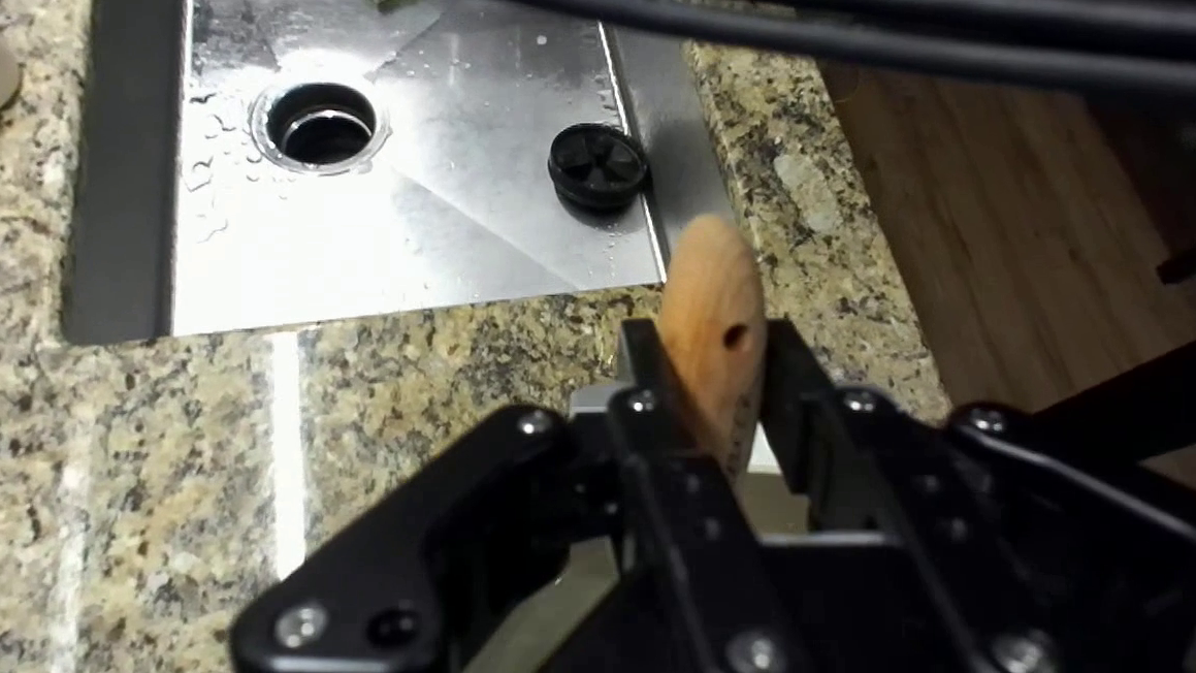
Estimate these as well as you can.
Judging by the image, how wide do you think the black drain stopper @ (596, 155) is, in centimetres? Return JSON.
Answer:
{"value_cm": 8.6}
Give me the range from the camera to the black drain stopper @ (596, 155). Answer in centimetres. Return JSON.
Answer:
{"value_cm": 64.9}
